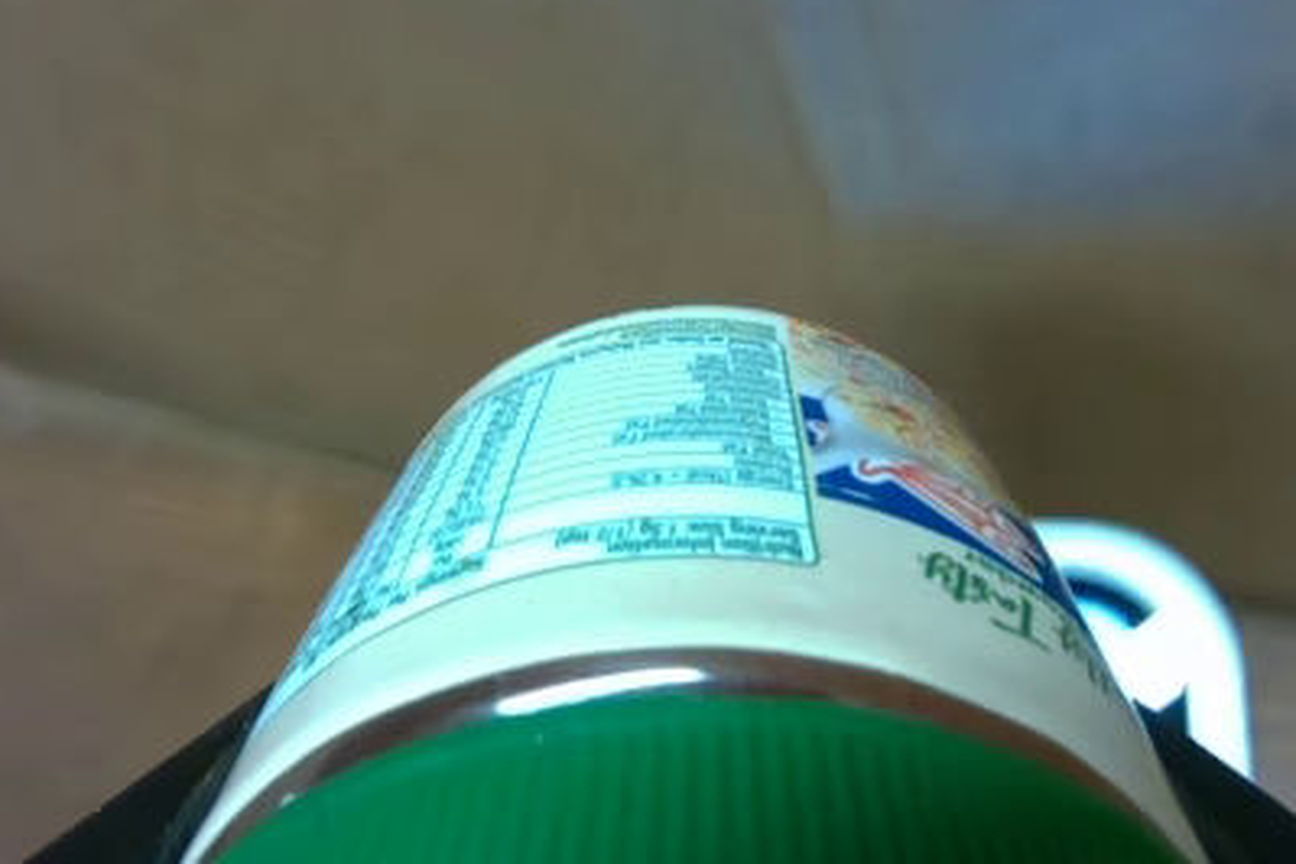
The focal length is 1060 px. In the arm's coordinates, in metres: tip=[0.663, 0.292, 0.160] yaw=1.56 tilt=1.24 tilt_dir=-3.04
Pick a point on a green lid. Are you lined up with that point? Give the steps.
Green lid: pixel (699, 816)
Where the gripper would land if lowered vertically: (712, 739)
Offset right in the image: about 0.012 m
Offset up in the image: about -0.022 m
Image right, in the arm's axes = (cos(yaw), sin(yaw)) = (cos(1.56), sin(1.56)) = (0.011, 1.000)
Image up, in the arm's axes = (-sin(yaw), cos(yaw)) = (-1.000, 0.011)
Move = offset right * image right + offset up * image up = 0.012 * (0.011, 1.000) + (-0.022) * (-1.000, 0.011) = (0.022, 0.012) m
Goal = tip + move = (0.663, 0.292) + (0.022, 0.012) = (0.685, 0.304) m
Distance to move = sqrt(0.022^2 + 0.012^2) = 0.025 m
Lined up (within 0.02 m)? 0.025 >= 0.02, so no
